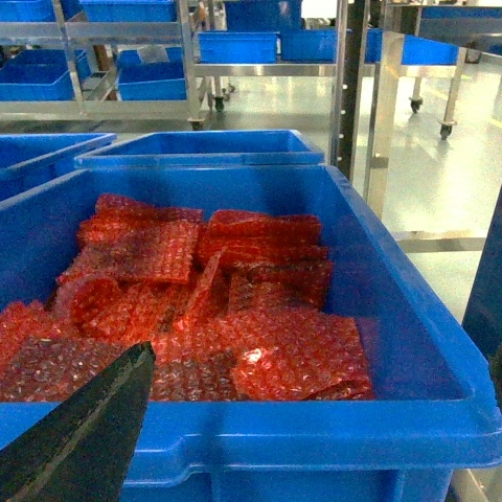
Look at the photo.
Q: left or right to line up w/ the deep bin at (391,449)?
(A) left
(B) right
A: B
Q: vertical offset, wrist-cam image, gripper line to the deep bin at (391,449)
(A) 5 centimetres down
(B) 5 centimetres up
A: A
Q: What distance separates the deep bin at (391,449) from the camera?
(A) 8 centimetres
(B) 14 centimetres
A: B
